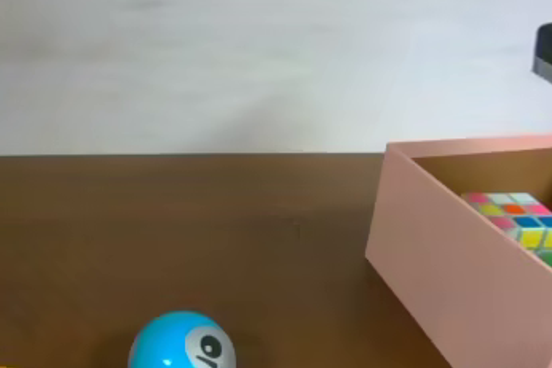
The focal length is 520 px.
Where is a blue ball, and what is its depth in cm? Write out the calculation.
Pixel: (184, 351)
Edge pixels: (130, 365), (235, 365)
Size in pixels = 235 − 130 = 105 px
Actual size ≈ 5.5 cm
Distance from the camera = focal length × actual size / size in pixels = 520 × 5.5 / 105 = 27.2 cm
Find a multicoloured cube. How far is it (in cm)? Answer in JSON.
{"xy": [517, 214], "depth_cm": 38.1}
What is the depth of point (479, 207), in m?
0.39
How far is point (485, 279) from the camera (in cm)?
28.9
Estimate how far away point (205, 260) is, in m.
0.43
